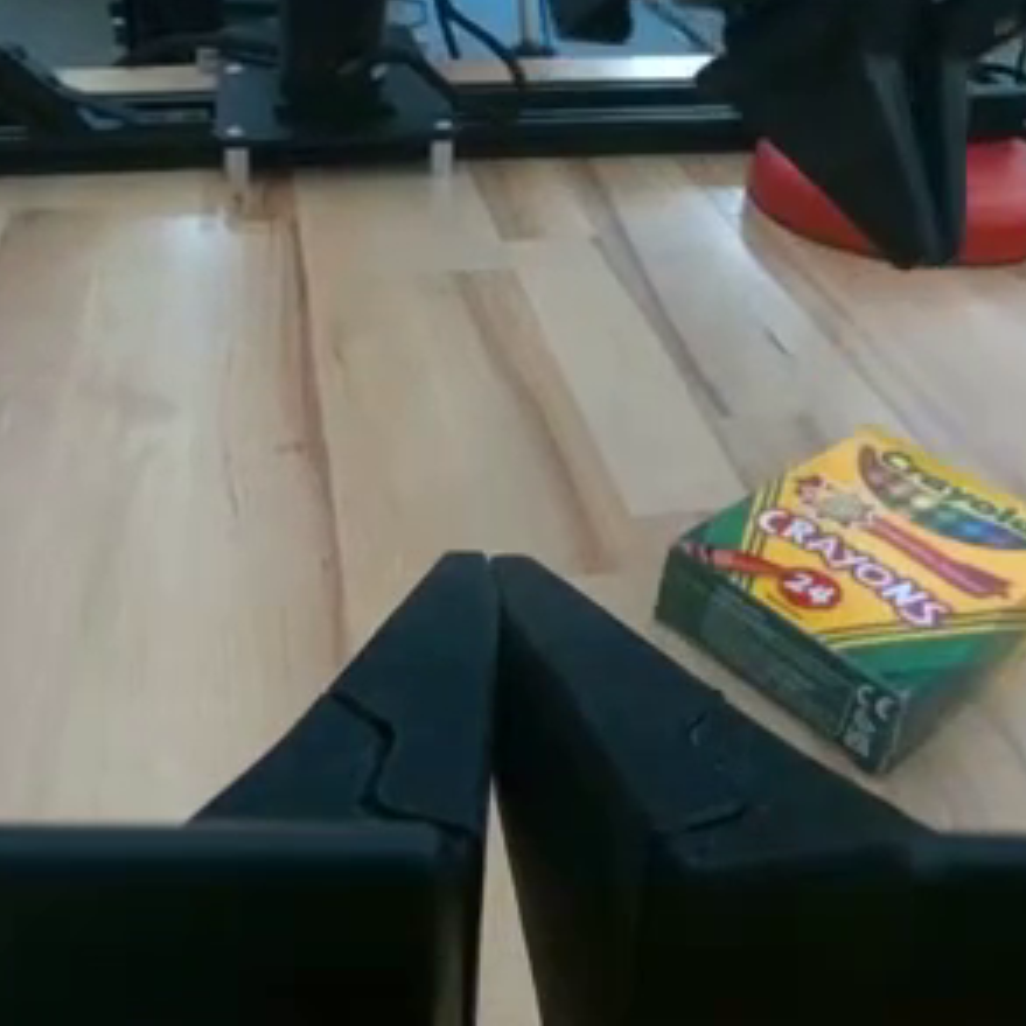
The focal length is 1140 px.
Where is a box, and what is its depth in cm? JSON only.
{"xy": [877, 576], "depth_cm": 29.6}
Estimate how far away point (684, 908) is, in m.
0.06
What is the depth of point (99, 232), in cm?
53.3
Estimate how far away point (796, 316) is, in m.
0.47
